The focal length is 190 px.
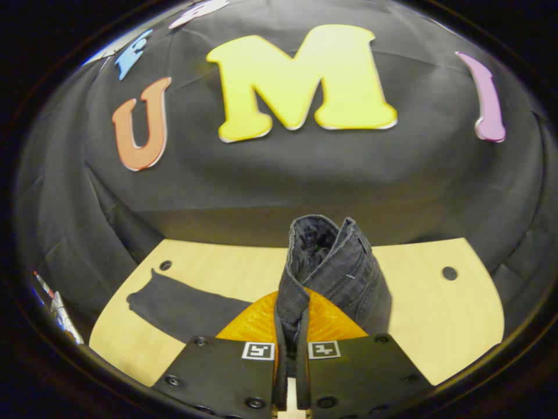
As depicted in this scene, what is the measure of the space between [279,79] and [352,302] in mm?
440

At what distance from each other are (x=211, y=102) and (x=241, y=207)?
31.7cm

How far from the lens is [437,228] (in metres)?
0.381

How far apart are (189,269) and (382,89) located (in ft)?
2.438

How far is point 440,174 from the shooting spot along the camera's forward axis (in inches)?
12.00

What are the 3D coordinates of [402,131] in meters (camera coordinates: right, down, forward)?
(0.249, -0.183, 0.290)

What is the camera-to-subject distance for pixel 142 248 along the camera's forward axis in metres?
0.741

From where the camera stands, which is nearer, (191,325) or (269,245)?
(191,325)

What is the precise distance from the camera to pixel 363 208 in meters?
0.403

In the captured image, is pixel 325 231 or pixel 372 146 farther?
pixel 372 146

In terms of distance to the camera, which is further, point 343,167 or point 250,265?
point 250,265

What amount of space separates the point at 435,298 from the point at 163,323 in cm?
65.7

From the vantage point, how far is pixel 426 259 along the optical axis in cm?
38.5

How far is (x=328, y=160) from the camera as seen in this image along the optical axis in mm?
365

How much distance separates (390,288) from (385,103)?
46.3 centimetres

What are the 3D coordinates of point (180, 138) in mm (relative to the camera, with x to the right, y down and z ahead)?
(-275, -224, 433)

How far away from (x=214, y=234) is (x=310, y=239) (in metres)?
0.485

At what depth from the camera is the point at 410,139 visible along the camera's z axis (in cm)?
29.2

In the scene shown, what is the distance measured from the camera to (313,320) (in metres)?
0.089

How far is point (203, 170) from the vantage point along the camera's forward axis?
1.492ft

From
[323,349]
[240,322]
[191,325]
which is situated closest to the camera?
[323,349]

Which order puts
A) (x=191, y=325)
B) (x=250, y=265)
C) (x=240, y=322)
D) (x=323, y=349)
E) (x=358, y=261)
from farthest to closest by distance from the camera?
(x=250, y=265) → (x=191, y=325) → (x=358, y=261) → (x=240, y=322) → (x=323, y=349)

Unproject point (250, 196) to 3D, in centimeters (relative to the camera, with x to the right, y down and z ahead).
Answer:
(-6.9, -3.5, 45.3)
